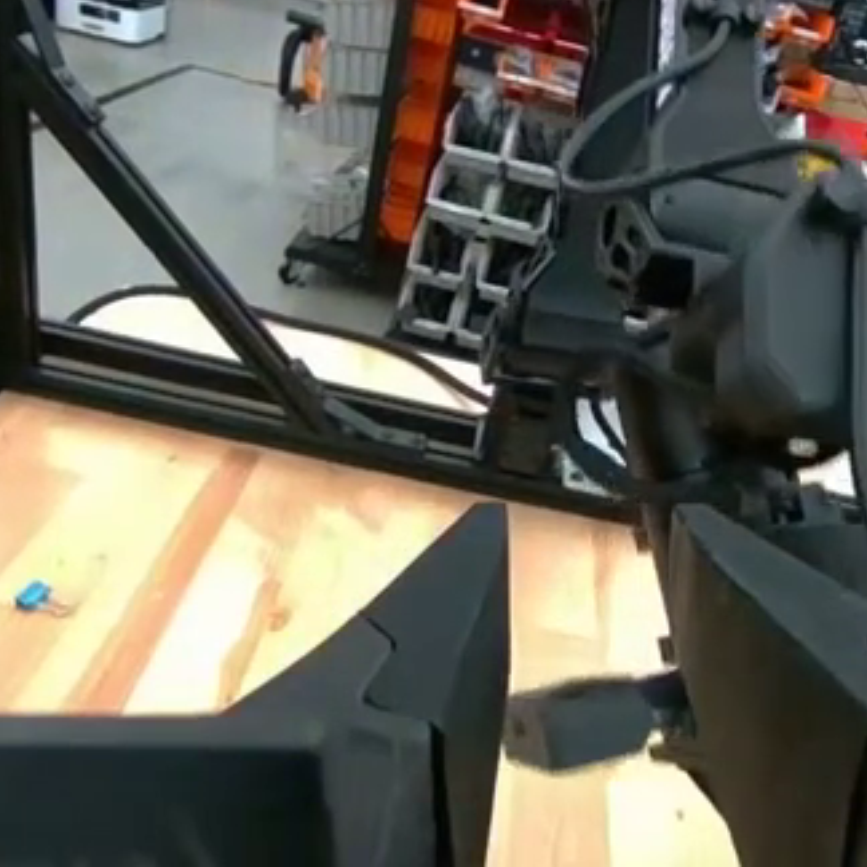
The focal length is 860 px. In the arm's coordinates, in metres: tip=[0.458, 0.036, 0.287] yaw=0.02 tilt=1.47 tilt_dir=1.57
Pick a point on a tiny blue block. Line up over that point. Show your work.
Tiny blue block: pixel (36, 598)
Where the gripper would land: below the picture
Error right in the picture: about -0.198 m
Error up in the picture: about 0.256 m
Picture right, in the arm's axes = (cos(yaw), sin(yaw)) = (cos(0.02), sin(0.02)) = (1.000, 0.020)
Picture up, in the arm's axes = (-sin(yaw), cos(yaw)) = (-0.020, 1.000)
Move = error right * picture right + error up * picture up = -0.198 * (1.000, 0.020) + 0.256 * (-0.020, 1.000) = (-0.203, 0.252) m
Target = tip + move = (0.458, 0.036) + (-0.203, 0.252) = (0.255, 0.288) m
Length of the move = sqrt((-0.203)^2 + 0.252^2) = 0.324 m
Already lined up (within 0.02 m)? 0.324 >= 0.02, so no
